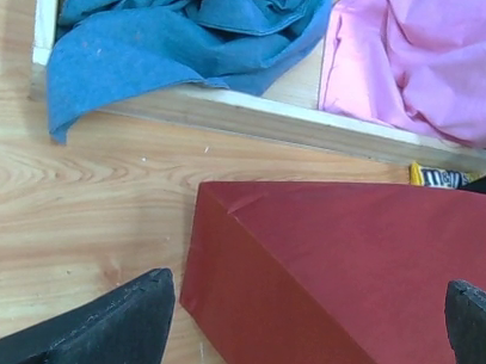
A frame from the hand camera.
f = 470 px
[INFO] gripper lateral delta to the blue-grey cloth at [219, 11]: left: 9.1 cm
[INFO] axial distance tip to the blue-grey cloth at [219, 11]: 34.6 cm
